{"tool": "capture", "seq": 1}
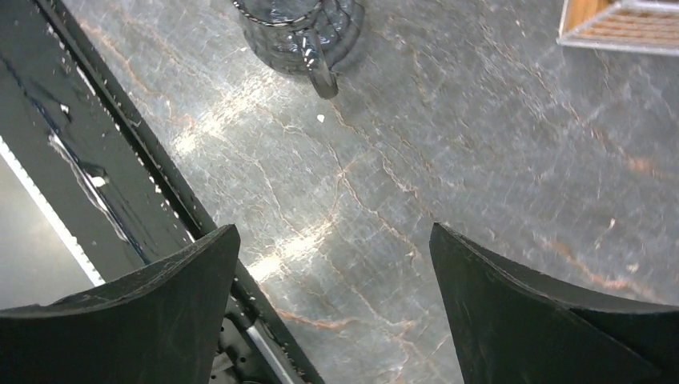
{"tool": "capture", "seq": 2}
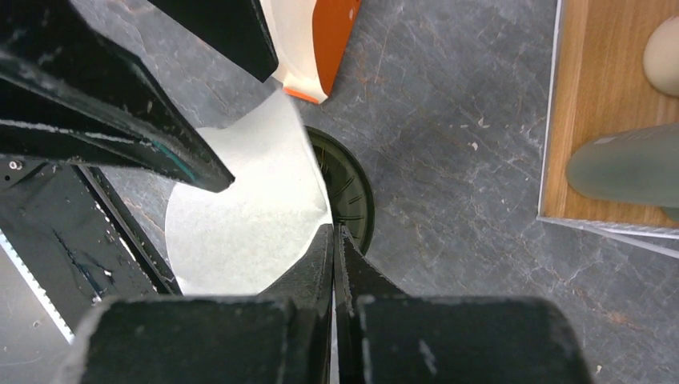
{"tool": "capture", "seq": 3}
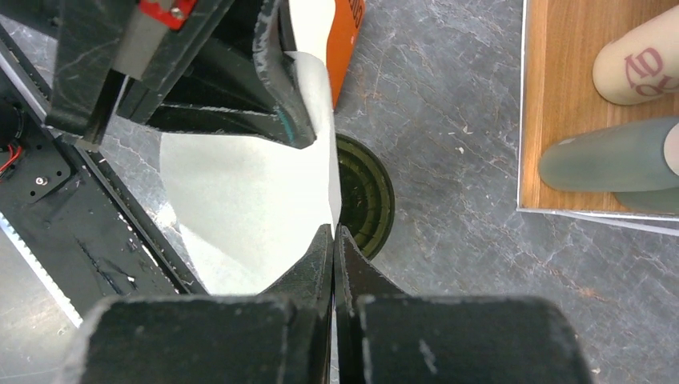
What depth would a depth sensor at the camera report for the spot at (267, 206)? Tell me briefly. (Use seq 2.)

Estimated at 16.9 cm.

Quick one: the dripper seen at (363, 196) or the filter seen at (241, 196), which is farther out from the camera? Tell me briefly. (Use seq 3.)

That would be the dripper.

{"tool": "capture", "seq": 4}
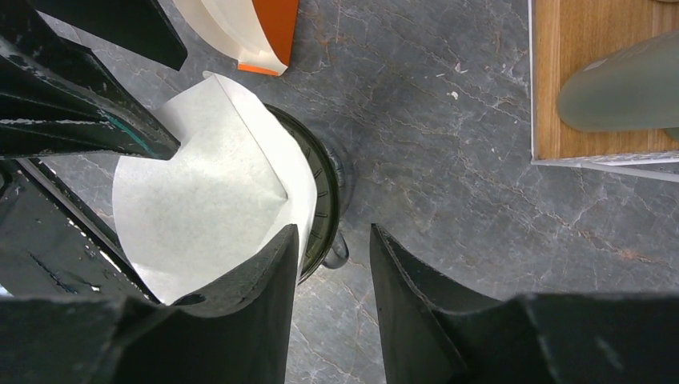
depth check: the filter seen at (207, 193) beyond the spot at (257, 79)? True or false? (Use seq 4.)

False

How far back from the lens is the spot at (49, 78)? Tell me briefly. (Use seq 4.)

Somewhere near 9.7 cm.

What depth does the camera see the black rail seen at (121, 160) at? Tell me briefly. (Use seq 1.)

Around 35.2 cm.

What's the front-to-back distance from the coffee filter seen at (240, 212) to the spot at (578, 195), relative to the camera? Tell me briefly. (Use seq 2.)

Looks like 16.5 cm.

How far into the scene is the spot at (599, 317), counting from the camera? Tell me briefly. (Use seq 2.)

Close to 35.6 cm.

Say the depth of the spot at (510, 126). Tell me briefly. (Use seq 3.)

Estimated at 41.4 cm.

